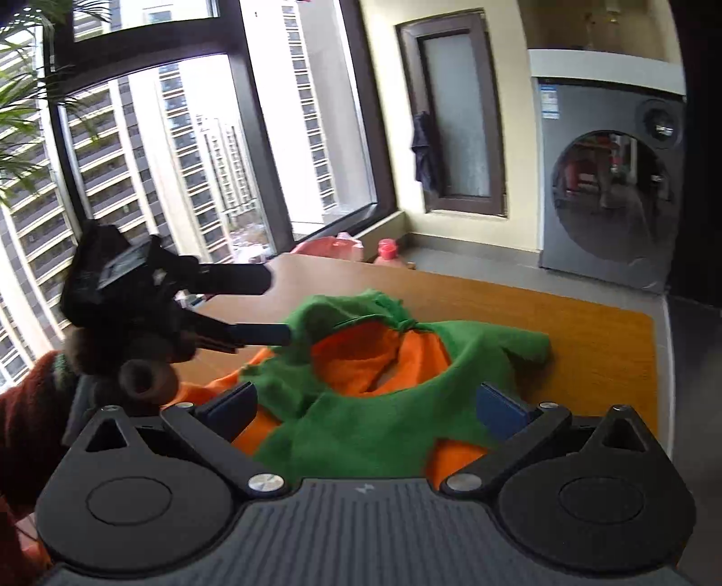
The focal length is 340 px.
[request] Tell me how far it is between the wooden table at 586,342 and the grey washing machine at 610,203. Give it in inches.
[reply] 45.7
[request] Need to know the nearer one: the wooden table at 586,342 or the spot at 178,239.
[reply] wooden table at 586,342
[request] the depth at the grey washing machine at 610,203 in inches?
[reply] 41.2
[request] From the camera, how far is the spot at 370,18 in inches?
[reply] 48.6
